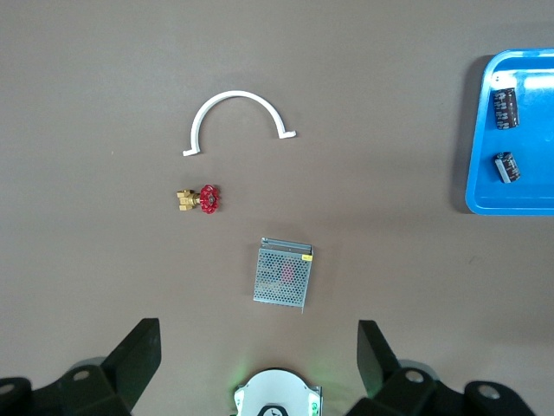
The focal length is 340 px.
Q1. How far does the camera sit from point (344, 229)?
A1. 632 mm

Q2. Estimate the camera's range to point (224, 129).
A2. 595 mm

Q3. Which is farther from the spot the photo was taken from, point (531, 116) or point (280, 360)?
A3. point (280, 360)

